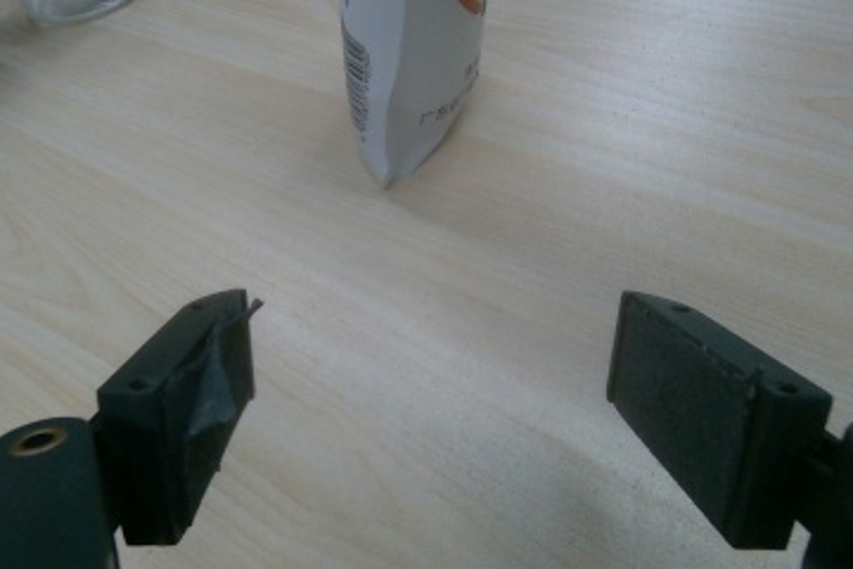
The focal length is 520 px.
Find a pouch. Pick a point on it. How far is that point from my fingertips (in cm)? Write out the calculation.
Where the fingertips would meet: pixel (423, 314), depth ≈ 11.2 cm
Pouch: pixel (415, 72), depth ≈ 15.7 cm
Ahead = object depth − fingertip depth = 15.7 − 11.2 = 4.5 cm
Right of the fingertips ≈ 0.1 cm
Down from the fingertips ≈ -7.1 cm
Total distance = √(ahead² + right² + down²) = √(4.5² + 0.1² + (-7.1)²) = 8.4 cm
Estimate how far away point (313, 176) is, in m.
0.200
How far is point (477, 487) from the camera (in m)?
0.130
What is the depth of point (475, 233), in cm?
17.3
